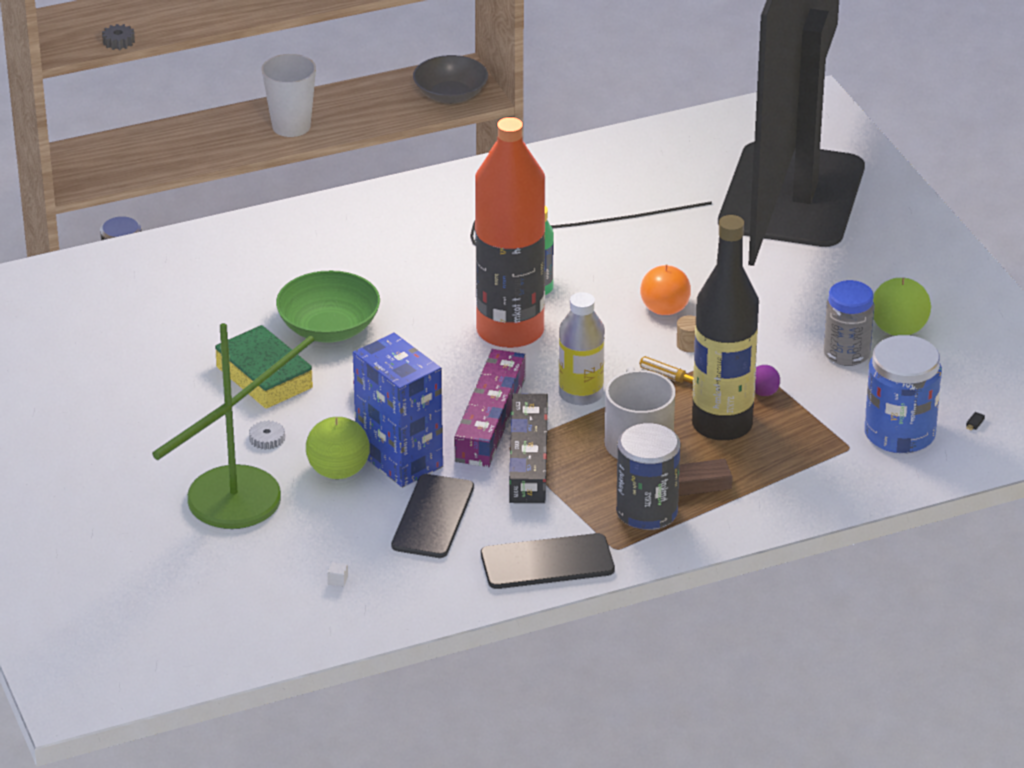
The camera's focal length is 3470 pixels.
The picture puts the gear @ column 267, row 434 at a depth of 14.0 feet.
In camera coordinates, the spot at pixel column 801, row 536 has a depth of 13.5 feet.
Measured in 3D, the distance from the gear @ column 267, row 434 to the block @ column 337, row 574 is 0.9 feet.
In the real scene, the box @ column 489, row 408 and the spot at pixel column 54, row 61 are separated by 4.4 feet, point to point.
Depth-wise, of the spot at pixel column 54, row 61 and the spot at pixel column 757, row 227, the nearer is the spot at pixel column 757, row 227.
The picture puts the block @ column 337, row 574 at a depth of 13.3 feet.
